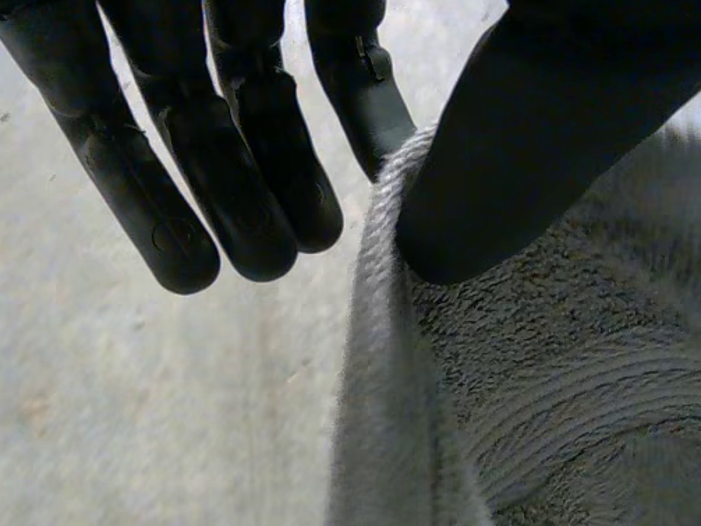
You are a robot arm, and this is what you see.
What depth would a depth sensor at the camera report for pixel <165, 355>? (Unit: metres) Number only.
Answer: 0.659
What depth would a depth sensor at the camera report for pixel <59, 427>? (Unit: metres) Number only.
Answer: 0.599
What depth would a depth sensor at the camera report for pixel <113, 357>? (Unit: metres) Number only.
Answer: 0.636
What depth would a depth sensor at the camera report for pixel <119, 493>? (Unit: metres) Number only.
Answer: 0.612
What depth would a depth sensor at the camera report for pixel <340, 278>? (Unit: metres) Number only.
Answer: 0.762
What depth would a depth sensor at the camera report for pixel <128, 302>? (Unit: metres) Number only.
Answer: 0.653
